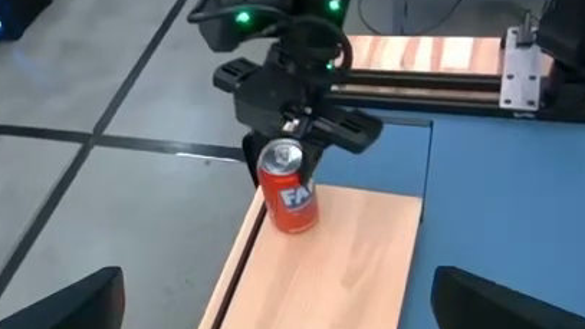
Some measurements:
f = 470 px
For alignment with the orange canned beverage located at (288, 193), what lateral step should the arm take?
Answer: 50 mm right
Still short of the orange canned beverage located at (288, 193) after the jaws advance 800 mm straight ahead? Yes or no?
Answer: no
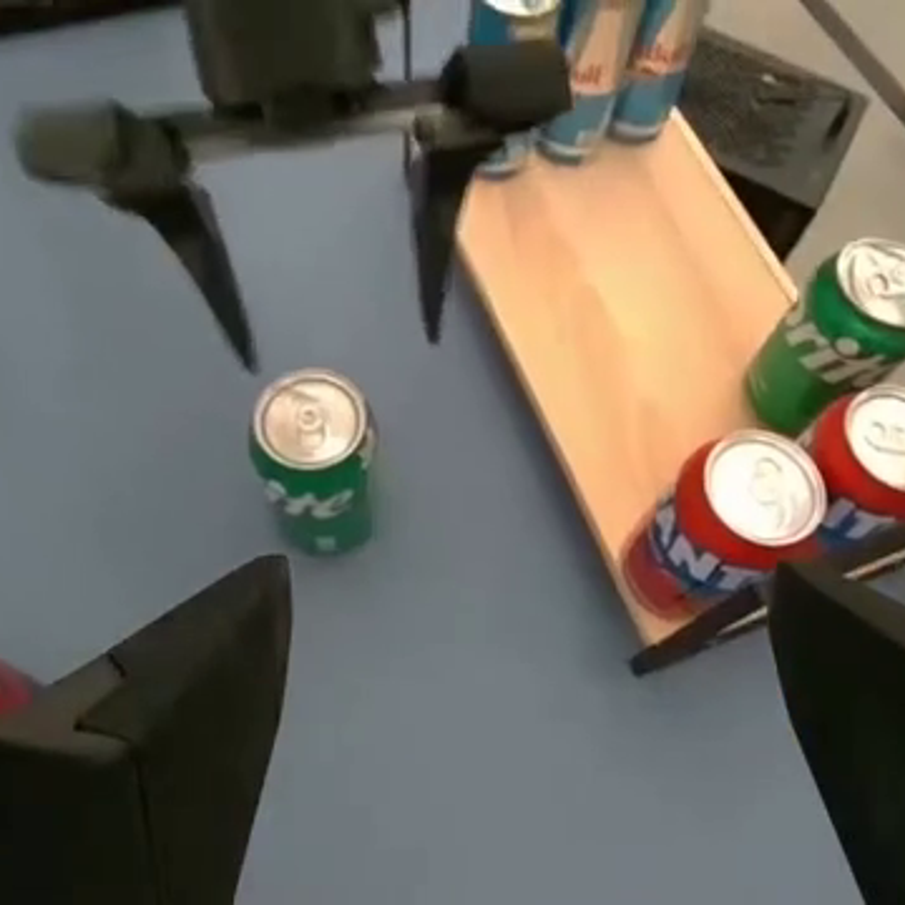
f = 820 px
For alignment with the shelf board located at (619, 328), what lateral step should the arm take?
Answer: 89 mm right
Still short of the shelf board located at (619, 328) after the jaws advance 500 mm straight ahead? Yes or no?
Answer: no
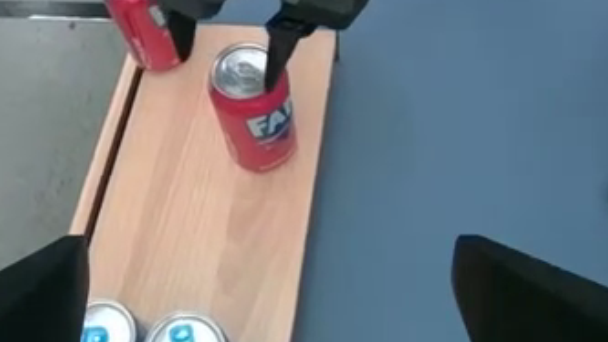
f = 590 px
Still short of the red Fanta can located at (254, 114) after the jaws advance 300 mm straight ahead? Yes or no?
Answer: yes
